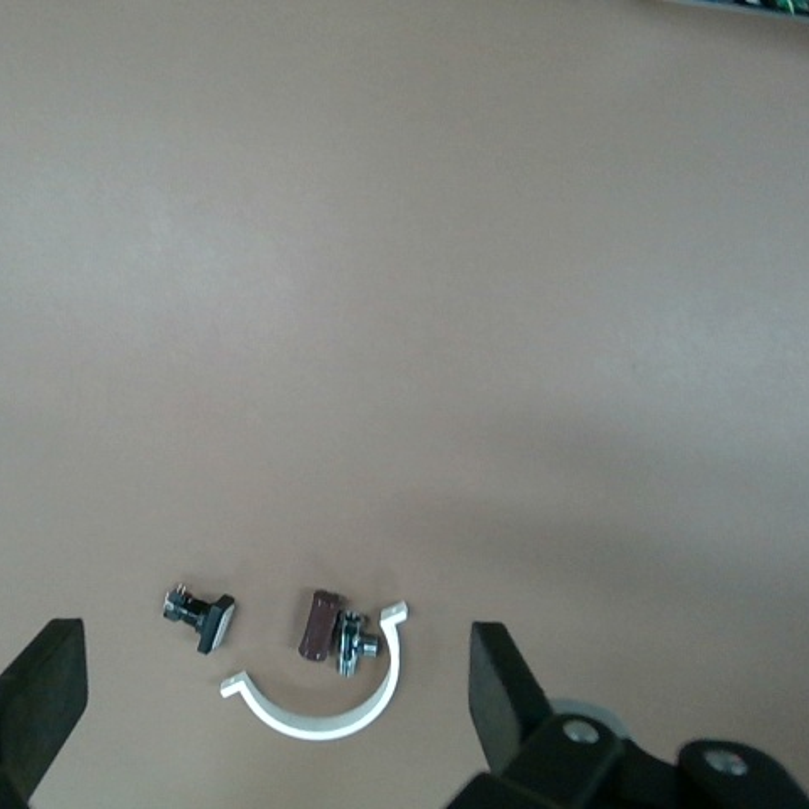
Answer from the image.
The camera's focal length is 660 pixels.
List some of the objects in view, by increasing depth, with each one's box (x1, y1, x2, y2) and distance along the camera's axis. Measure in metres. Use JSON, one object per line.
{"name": "black metal connector", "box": [163, 585, 236, 654], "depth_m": 0.618}
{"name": "white curved plastic part", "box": [221, 602, 408, 742], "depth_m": 0.635}

